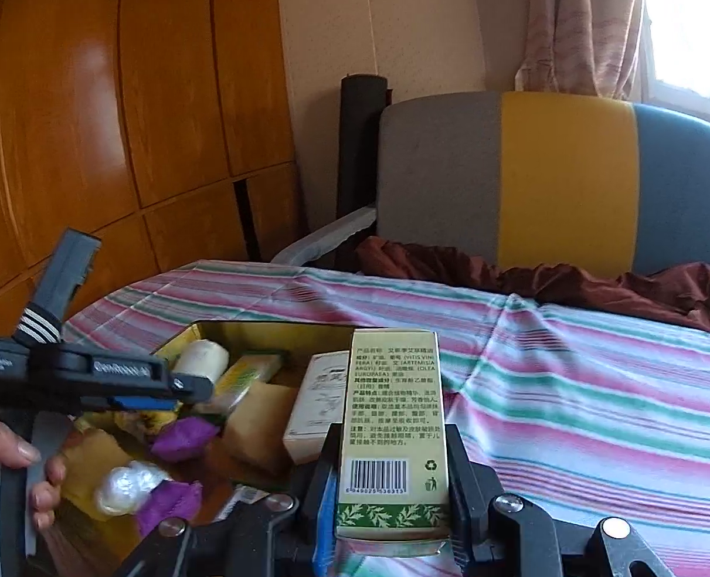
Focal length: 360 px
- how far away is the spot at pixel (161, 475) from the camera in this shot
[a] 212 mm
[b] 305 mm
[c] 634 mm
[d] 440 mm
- [a] 212 mm
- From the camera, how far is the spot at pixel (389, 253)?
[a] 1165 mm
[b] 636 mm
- [b] 636 mm
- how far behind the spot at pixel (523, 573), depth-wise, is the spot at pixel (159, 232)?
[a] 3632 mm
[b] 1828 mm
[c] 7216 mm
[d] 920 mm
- [d] 920 mm
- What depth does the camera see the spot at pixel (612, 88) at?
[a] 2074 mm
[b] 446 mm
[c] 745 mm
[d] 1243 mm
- [c] 745 mm
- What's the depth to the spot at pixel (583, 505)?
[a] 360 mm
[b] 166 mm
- [b] 166 mm
